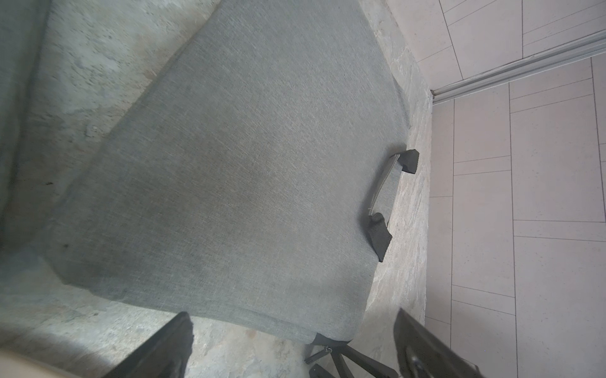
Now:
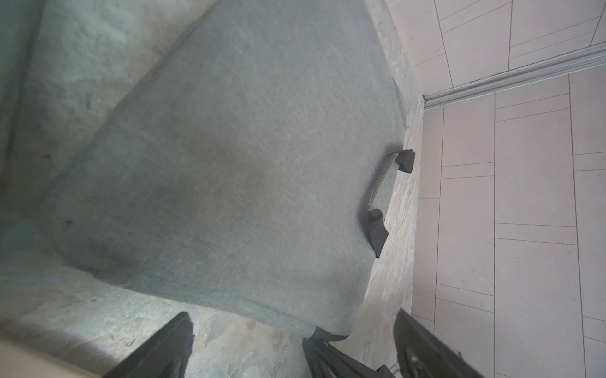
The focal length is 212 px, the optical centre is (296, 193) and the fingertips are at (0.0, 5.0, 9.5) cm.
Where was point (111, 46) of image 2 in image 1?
[105, 75]
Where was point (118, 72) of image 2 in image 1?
[112, 99]
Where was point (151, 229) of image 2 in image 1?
[144, 247]
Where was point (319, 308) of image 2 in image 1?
[319, 314]
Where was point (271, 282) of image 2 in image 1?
[267, 291]
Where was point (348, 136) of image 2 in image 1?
[345, 141]
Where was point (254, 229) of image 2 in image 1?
[247, 241]
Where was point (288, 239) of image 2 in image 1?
[283, 248]
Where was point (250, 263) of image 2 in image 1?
[244, 273]
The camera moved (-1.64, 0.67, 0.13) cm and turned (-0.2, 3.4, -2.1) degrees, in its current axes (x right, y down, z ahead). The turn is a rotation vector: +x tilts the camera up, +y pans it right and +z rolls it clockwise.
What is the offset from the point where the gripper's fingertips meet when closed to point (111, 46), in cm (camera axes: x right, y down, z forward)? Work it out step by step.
Match in image 1: (105, 75)
Lens distortion: small
Without the rotation = (105, 75) rotated by (0.2, -3.4, 2.1) degrees = (85, 60)
Shift in x = 85 − 111 = -26 px
Pixels from centre = 85 − 296 = -211 px
Depth = (focal length × move right − pixels from centre × move ahead) ÷ shift = (212 × (-1.64) − (-211) × 0.13) ÷ (-26) = (-347.68 − (-27.43)) ÷ (-26) = -320.25 ÷ (-26) = 12.3 cm
Right of the camera ≈ -10.7 cm
Down from the camera ≈ -8.1 cm
Offset = (right, down, depth) − fingertips = (-10.7, -8.1, 12.3) − (0.0, 5.0, 9.5) = (-10.7, -13.1, 2.8) cm
Is that point where the fingertips would close? no
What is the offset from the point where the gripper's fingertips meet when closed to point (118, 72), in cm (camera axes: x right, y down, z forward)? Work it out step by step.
Match in image 1: (112, 99)
Lens distortion: small
Without the rotation = (112, 99) rotated by (0.2, -3.4, 2.1) degrees = (92, 86)
Shift in x = 92 − 118 = -26 px
Pixels from centre = 92 − 296 = -204 px
Depth = (focal length × move right − pixels from centre × move ahead) ÷ shift = (212 × (-1.64) − (-204) × 0.13) ÷ (-26) = (-347.68 − (-26.52)) ÷ (-26) = -321.16 ÷ (-26) = 12.4 cm
Right of the camera ≈ -10.4 cm
Down from the camera ≈ -6.7 cm
Offset = (right, down, depth) − fingertips = (-10.4, -6.7, 12.4) − (0.0, 5.0, 9.5) = (-10.4, -11.7, 2.9) cm
Is that point where the fingertips would close? no
